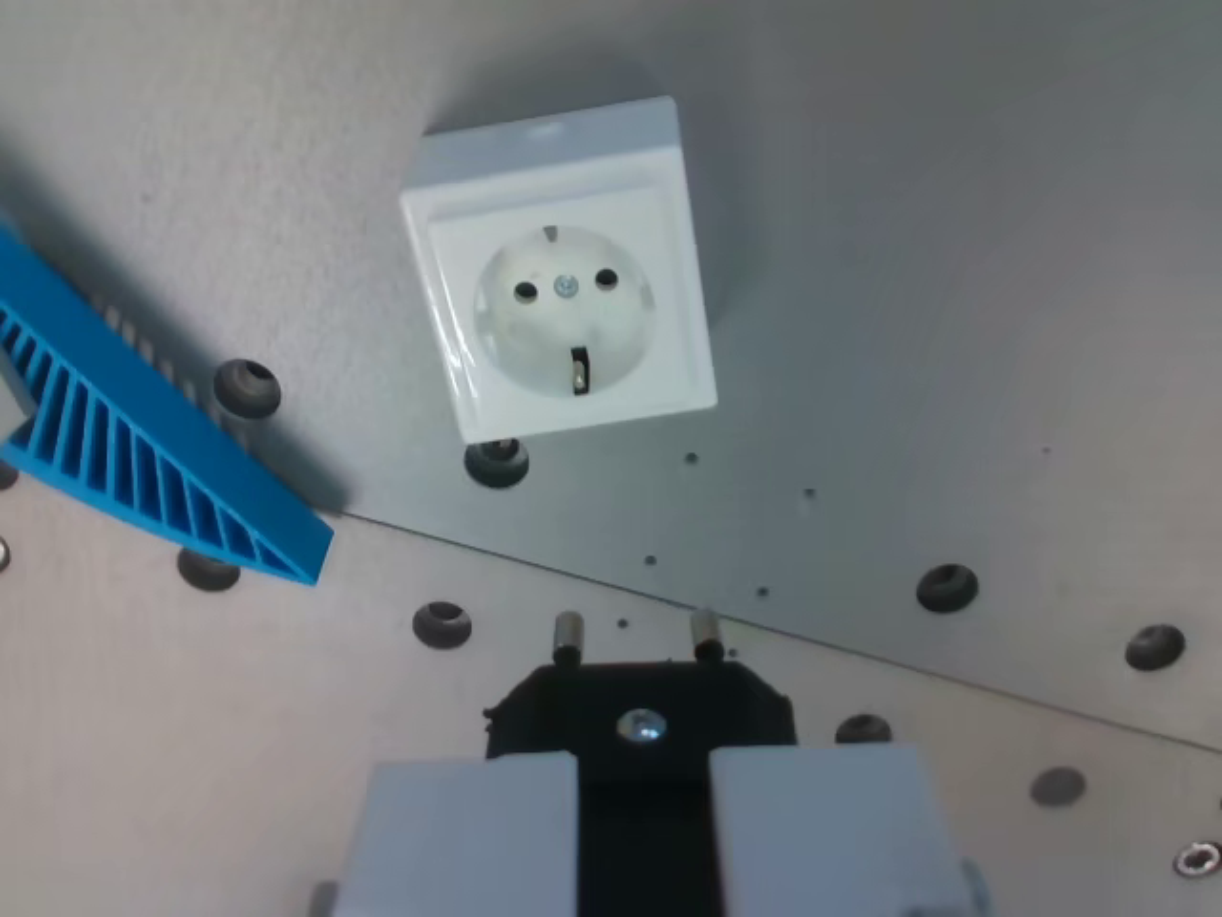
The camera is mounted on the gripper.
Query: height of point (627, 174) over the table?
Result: Its height is 5 cm.
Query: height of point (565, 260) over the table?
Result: It's 4 cm up.
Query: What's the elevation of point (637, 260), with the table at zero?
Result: Its height is 5 cm.
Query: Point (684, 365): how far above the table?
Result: Its height is 5 cm.
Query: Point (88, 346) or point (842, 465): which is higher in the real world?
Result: It's point (88, 346).
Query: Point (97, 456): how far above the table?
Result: It's 3 cm up.
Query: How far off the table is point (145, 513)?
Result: Its height is 3 cm.
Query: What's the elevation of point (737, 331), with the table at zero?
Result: It's 0 cm up.
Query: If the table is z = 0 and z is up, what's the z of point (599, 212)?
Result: It's 5 cm up.
